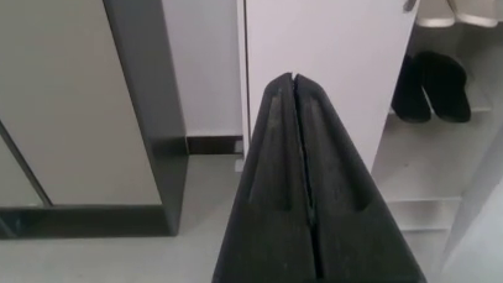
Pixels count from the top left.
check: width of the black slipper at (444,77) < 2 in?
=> no
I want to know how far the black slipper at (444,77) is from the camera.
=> about 0.815 m
